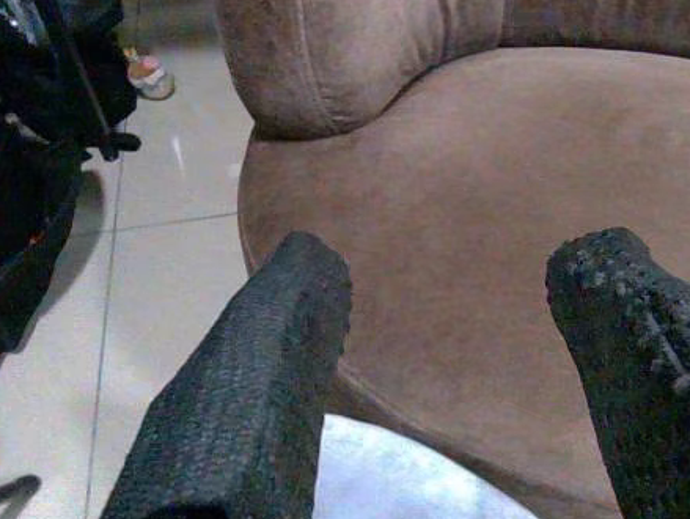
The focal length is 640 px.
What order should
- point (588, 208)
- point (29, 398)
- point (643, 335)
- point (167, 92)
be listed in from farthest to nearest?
point (167, 92), point (29, 398), point (588, 208), point (643, 335)

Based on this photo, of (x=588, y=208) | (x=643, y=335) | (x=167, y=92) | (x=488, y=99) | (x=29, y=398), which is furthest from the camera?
(x=167, y=92)

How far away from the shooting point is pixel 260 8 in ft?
1.754

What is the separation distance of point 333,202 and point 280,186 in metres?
0.065

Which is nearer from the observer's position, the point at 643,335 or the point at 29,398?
the point at 643,335

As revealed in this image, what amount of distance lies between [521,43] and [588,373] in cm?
73.1

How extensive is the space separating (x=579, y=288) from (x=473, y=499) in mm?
370

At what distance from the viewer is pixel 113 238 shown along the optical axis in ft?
3.673

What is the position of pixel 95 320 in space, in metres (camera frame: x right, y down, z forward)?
(-0.386, 0.092, 1.022)

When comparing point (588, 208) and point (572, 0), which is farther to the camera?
point (572, 0)

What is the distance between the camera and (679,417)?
6.4 cm

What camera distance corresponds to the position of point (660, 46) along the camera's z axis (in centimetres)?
71.3

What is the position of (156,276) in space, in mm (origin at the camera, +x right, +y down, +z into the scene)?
(-304, 25, 1057)

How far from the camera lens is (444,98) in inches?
26.31

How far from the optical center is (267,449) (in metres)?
0.064

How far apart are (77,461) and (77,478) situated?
0.024 metres

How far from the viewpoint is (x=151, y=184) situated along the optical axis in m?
1.191

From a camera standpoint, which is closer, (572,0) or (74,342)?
(572,0)

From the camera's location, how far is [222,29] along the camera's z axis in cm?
56.2

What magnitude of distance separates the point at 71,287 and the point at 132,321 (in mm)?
135

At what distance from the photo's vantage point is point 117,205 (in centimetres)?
116.5

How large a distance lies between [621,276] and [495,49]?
721mm

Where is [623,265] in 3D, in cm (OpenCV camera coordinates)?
(3.9, 0.1, 8.5)
